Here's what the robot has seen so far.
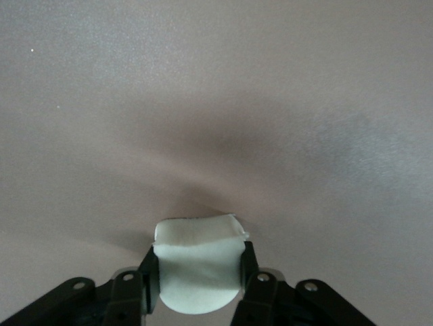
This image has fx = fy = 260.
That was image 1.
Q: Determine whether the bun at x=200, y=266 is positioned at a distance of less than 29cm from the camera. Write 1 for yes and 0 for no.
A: 1
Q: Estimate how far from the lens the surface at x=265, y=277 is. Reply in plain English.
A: It's 11.6cm away.
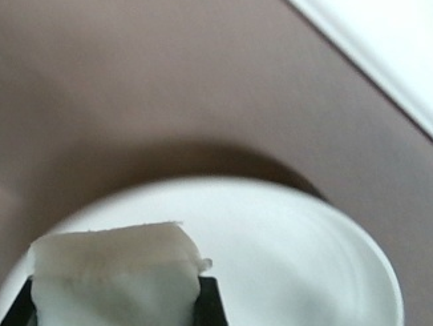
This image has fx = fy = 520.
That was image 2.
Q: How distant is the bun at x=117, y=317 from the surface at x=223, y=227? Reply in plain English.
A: approx 11.3cm
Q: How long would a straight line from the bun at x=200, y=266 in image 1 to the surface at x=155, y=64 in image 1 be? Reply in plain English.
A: That's roughly 10.8cm.
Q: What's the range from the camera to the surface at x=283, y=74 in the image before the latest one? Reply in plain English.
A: Around 14.1cm.
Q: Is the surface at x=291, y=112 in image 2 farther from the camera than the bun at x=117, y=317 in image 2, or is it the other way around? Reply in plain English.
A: The surface at x=291, y=112 in image 2 is more distant.
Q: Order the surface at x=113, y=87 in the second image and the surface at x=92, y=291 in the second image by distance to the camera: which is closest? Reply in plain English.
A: The surface at x=92, y=291 in the second image is closer to the camera.
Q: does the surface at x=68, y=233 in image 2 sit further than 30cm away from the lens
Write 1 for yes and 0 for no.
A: 0
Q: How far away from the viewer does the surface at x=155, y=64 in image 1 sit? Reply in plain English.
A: Depth: 13.7cm.
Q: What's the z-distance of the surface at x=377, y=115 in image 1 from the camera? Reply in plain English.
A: Estimated at 15.0cm.
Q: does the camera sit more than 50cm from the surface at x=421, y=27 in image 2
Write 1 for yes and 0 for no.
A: 0
